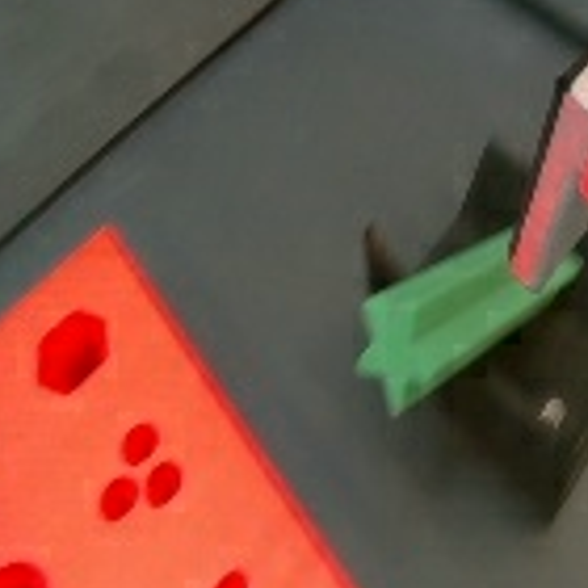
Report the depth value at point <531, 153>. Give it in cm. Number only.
40.7
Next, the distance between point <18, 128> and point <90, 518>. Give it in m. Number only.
0.221
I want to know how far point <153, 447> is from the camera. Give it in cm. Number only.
32.5
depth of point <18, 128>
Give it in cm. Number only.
43.4
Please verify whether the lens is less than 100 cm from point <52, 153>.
Yes.
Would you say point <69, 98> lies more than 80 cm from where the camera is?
No.
